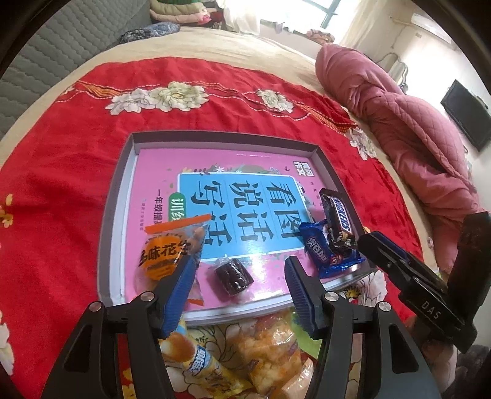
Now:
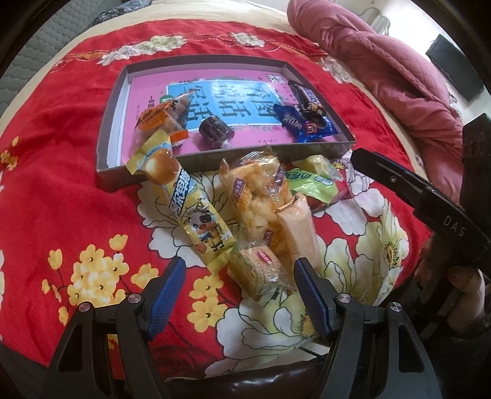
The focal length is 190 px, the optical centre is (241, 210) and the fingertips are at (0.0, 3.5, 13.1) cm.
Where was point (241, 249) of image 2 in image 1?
out of view
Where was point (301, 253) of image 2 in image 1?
out of view
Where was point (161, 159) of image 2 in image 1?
[177, 344]
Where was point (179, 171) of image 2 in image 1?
[195, 353]
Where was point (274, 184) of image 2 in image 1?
[286, 356]
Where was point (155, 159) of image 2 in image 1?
[170, 343]
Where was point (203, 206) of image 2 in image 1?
[217, 374]
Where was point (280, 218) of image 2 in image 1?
[285, 391]
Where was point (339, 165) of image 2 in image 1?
[353, 293]
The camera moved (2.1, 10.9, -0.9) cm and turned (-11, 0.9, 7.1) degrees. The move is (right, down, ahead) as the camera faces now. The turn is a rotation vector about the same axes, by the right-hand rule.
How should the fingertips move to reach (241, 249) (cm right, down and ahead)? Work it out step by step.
Match in image 1: out of view, so can't triangulate
Depth by eye ≈ 12.5 cm
Right of the camera = (x - centre x) · depth / focal length = (241 - 241) · 12.5 / 190 = 0.0 cm
Down from the camera = (y - centre y) · depth / focal length = (249 - 210) · 12.5 / 190 = 2.6 cm
From the fingertips = (right, down, depth) - fingertips = (0.0, 2.6, 12.5) - (0.0, 3.5, 13.1) = (0.0, -0.9, -0.6) cm
Is that point where the fingertips would close? yes
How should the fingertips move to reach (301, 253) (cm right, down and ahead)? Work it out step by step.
Match in image 1: out of view, so can't triangulate
Depth by eye ≈ 12.9 cm
Right of the camera ≈ 4.3 cm
Down from the camera ≈ 3.1 cm
From the fingertips = (right, down, depth) - fingertips = (4.3, 3.1, 12.9) - (0.0, 3.5, 13.1) = (4.3, -0.4, -0.2) cm
Is that point where the fingertips would close? maybe
